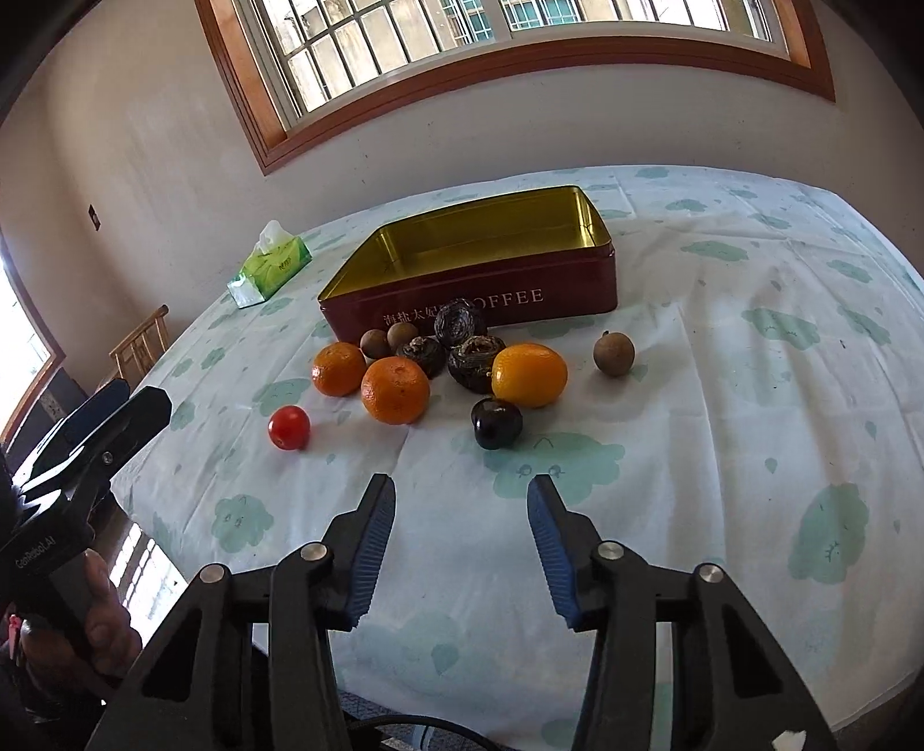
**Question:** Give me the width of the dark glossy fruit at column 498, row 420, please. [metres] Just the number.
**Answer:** 0.025

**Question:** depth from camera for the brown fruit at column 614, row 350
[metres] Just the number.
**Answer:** 0.181

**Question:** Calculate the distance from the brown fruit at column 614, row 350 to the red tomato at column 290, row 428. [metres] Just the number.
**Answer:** 0.207

